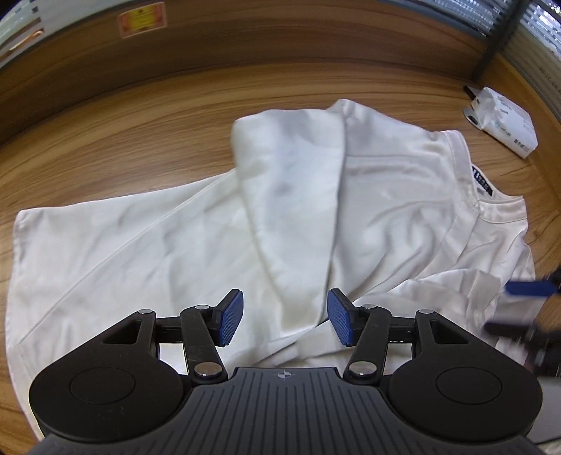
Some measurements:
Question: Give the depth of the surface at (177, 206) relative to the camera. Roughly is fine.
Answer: 8 in

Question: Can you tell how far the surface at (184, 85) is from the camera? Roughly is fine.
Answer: 11 in

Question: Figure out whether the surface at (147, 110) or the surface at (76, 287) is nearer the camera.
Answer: the surface at (76, 287)

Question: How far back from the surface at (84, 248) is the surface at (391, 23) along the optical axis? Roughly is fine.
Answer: 4 in

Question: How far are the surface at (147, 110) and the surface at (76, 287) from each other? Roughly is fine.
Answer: 9 in

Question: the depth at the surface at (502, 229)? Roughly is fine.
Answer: 10 in

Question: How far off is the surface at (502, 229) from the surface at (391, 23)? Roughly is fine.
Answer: 14 in

